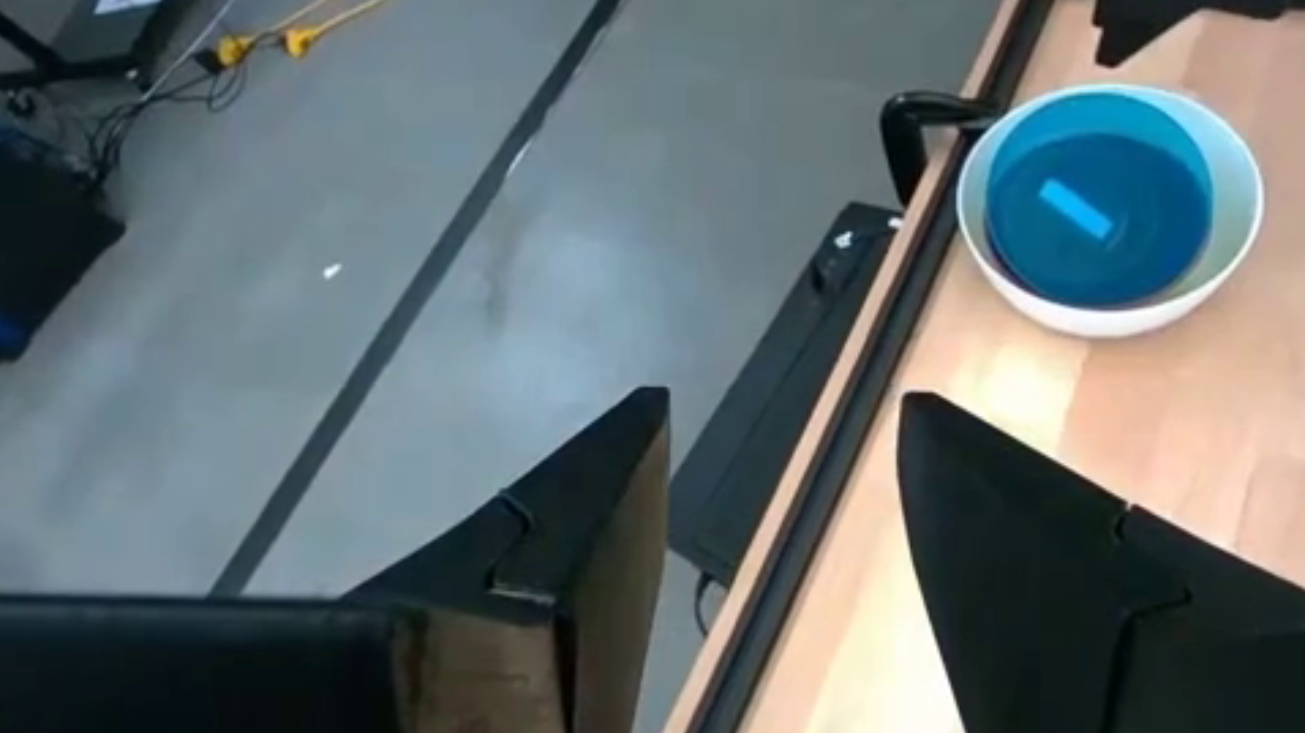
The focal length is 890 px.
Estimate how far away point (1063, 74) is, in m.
0.623
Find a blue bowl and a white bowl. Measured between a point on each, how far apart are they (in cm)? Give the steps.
Blue bowl: at (1102, 181), depth ≈ 51.8 cm
White bowl: at (1240, 200), depth ≈ 47.4 cm
Difference across the image ≈ 5.8 cm
Depth difference = 51.8 − 47.4 = 4.4 cm
Total distance = √(difference across the image² + depth difference²) = √(5.8² + 4.4²) = 7.3 cm
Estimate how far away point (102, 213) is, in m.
2.387
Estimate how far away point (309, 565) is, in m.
1.664
